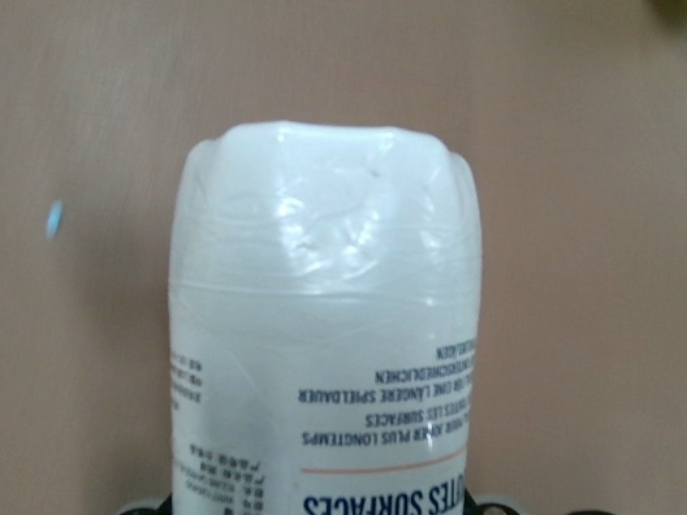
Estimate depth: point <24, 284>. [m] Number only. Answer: 0.160
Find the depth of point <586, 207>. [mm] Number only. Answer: 206
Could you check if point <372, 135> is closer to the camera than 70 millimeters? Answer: No.
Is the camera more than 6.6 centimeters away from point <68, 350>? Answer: Yes.
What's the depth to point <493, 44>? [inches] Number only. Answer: 7.6
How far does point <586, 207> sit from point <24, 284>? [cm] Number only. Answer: 20.8
